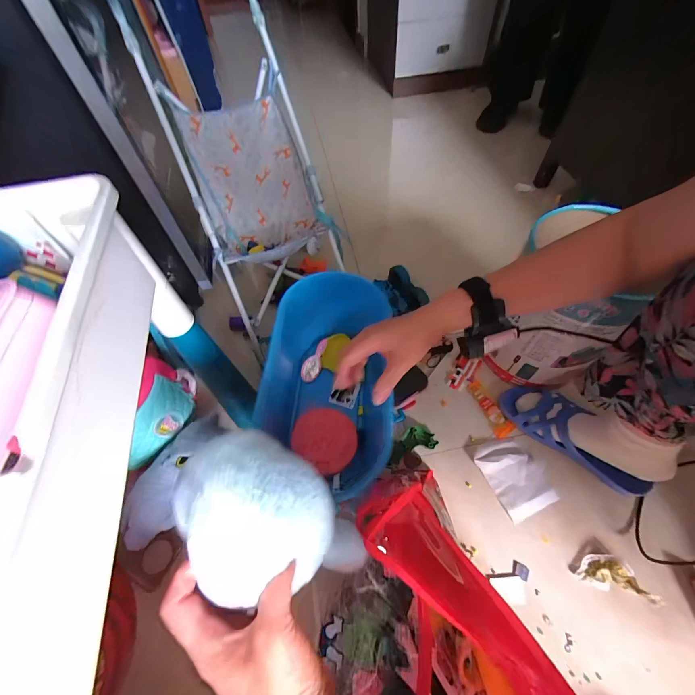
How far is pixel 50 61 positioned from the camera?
0.418 m

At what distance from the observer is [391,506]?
310mm

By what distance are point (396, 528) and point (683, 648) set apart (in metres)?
0.516

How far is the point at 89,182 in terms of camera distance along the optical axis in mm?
275

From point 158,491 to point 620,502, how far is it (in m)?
0.785

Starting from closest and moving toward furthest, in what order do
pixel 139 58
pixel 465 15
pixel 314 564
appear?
pixel 314 564, pixel 139 58, pixel 465 15

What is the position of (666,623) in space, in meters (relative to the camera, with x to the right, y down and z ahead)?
(0.470, 0.406, 0.466)

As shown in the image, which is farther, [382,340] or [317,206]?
[317,206]

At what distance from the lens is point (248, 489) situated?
0.224 m

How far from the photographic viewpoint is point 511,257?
60.81 inches

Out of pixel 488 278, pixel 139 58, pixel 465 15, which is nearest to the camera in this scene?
pixel 488 278

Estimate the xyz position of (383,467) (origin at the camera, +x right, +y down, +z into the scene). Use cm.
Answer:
(6.7, 22.5, 59.5)

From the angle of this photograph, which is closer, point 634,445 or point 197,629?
point 197,629

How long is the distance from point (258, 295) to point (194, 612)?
0.769m

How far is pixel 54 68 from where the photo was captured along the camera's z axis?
1.393ft

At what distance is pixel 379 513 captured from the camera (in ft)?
1.046

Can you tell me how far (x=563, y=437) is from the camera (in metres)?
0.574

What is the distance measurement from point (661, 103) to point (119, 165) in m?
1.415

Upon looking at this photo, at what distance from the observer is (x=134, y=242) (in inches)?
12.25

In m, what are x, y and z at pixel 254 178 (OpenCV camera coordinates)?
(-0.207, -0.378, 0.708)

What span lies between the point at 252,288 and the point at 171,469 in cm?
51.7

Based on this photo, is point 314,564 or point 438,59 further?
point 438,59

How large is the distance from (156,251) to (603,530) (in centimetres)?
100.0
